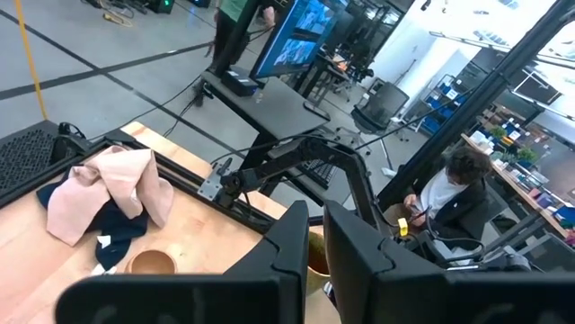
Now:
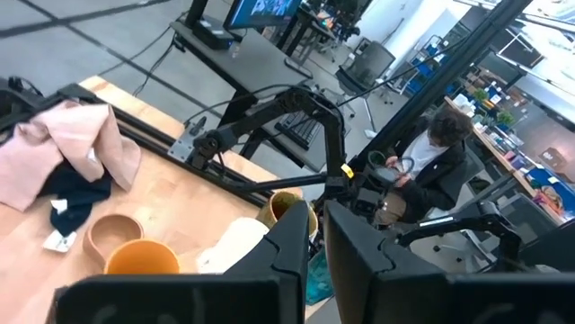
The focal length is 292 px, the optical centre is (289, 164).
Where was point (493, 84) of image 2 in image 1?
[511, 120]
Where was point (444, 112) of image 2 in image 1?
[461, 151]
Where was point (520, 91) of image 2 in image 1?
[540, 127]
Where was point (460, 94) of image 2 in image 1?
[477, 131]
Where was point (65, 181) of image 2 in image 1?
[109, 218]
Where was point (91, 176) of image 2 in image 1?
[131, 214]
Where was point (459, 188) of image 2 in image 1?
[482, 227]
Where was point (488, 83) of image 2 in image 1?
[505, 119]
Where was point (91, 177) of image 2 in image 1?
[131, 215]
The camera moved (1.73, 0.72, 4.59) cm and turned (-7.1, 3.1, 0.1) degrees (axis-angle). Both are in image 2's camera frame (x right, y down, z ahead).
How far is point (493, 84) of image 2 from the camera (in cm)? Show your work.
In image 1: (511, 120)
Lens distortion: small
Without the rotation = (511, 120) rotated by (7.1, -3.1, -0.1) degrees = (492, 84)
Disparity in x = 492 - 493 = -1 px, too small to triangulate
Depth ~ 465.5 cm
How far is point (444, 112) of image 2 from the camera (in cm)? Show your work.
In image 1: (461, 151)
Lens distortion: small
Without the rotation = (461, 151) rotated by (7.1, -3.1, -0.1) degrees = (442, 115)
Disparity in y = 115 - 112 = 3 px, too small to triangulate
Depth ~ 163.2 cm
